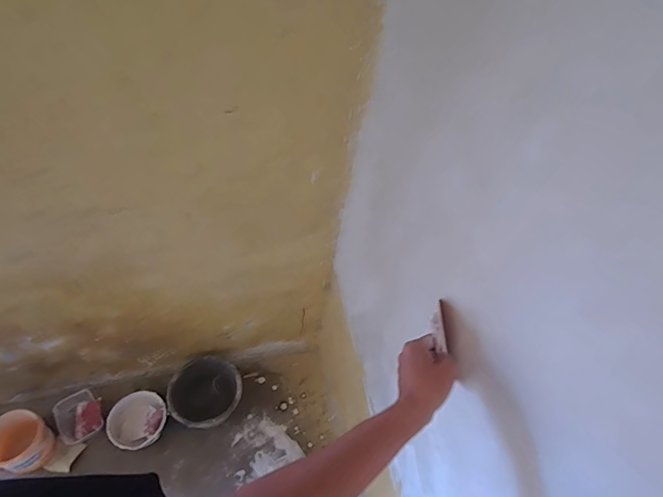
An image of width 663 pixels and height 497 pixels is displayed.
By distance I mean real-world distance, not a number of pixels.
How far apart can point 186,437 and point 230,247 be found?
0.778 meters

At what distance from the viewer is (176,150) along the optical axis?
0.790m

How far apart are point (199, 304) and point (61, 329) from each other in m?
0.393

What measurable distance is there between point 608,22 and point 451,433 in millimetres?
633

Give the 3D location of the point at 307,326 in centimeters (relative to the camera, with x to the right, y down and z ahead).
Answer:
(-8.9, 28.6, 147.1)

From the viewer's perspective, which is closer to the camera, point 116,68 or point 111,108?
point 116,68

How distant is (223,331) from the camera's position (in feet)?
4.612

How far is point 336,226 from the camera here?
1108 millimetres

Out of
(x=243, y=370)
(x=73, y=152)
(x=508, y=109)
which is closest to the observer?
(x=508, y=109)

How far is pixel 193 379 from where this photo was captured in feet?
4.645

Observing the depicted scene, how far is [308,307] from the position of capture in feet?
4.595

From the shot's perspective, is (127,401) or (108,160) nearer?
(108,160)

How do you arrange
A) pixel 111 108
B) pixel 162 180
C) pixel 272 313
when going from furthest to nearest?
1. pixel 272 313
2. pixel 162 180
3. pixel 111 108

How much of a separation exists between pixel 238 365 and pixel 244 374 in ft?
0.147

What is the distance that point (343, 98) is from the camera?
0.903 meters

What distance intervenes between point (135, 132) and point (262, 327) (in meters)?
0.865

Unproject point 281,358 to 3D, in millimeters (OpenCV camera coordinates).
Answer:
(-204, 447, 1621)

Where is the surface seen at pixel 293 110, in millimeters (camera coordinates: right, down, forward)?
(-82, -298, 868)

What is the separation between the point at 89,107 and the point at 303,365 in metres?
1.226

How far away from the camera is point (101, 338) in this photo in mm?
1264

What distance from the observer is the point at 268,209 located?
0.999m

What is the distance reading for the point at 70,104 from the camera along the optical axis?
2.123 ft

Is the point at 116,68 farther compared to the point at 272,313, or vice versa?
the point at 272,313
